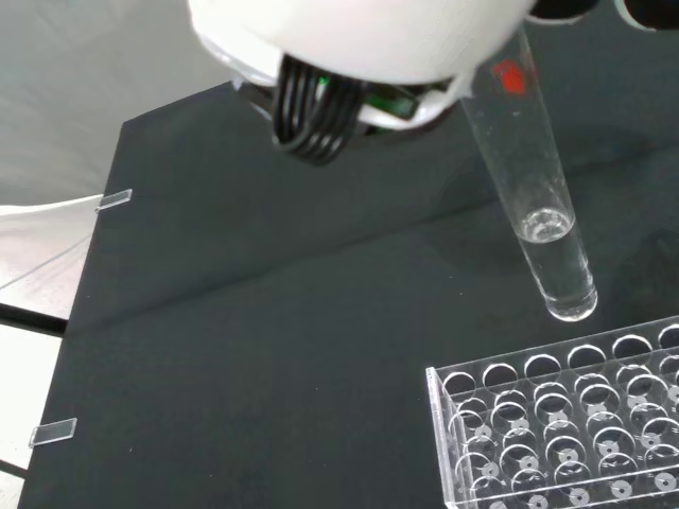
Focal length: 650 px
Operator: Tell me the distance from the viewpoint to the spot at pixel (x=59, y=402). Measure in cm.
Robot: 58.9 cm
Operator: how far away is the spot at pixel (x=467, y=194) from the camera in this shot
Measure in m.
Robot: 0.564 m
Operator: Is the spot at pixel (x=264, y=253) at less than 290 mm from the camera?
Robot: no
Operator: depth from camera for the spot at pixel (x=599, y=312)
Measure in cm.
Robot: 45.5 cm
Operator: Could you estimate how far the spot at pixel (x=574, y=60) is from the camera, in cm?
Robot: 61.8 cm
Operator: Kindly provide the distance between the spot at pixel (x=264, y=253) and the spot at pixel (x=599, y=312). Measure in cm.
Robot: 30.0 cm
